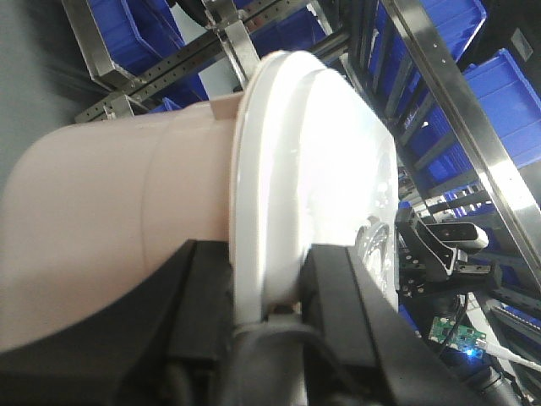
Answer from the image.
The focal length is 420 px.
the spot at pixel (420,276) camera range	410 mm
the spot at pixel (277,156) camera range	101 mm
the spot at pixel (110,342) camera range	65 mm
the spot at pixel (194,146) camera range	115 mm
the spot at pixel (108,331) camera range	68 mm
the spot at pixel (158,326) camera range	70 mm
